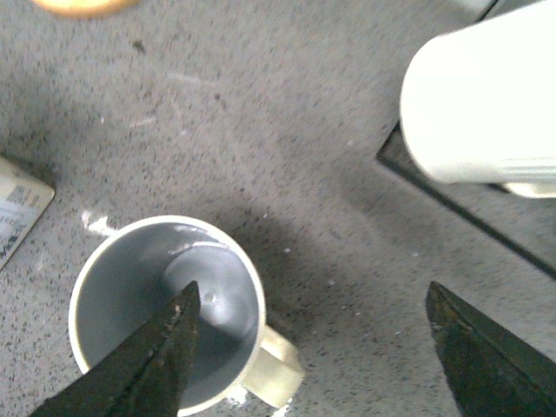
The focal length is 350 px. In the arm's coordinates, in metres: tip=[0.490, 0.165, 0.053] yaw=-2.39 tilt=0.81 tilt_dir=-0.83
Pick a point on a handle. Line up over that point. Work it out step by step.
Handle: at (274, 377)
Going straight down, the gripper lands at: (285, 304)
Error right in the image ≈ -0.007 m
Error up in the image ≈ -0.033 m
Image right, in the arm's axes = (cos(yaw), sin(yaw)) = (cos(-2.39), sin(-2.39)) = (-0.731, -0.683)
Image up, in the arm's axes = (-sin(yaw), cos(yaw)) = (0.683, -0.731)
Move = error right · image right + error up · image up = -0.007 · (-0.731, -0.683) + (-0.033) · (0.683, -0.731) = (-0.017, 0.029) m
Goal = tip + move = (0.490, 0.165) + (-0.017, 0.029) = (0.473, 0.194) m
Length of the move = √((-0.017)² + 0.029²) = 0.034 m
Lined up before moving (within 0.02 m)? 0.034 ≥ 0.02, so no
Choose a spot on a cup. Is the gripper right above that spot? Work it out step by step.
Cup: at (130, 291)
Going straight down, the gripper lands at: (285, 304)
Error right in the image ≈ -0.081 m
Error up in the image ≈ 0.003 m
Image right, in the arm's axes = (cos(yaw), sin(yaw)) = (cos(-2.39), sin(-2.39)) = (-0.731, -0.683)
Image up, in the arm's axes = (-sin(yaw), cos(yaw)) = (0.683, -0.731)
Move = error right · image right + error up · image up = -0.081 · (-0.731, -0.683) + 0.003 · (0.683, -0.731) = (0.061, 0.053) m
Goal = tip + move = (0.490, 0.165) + (0.061, 0.053) = (0.551, 0.218) m
Length of the move = √(0.061² + 0.053²) = 0.081 m
Lined up (within 0.02 m)? 0.081 ≥ 0.02, so no
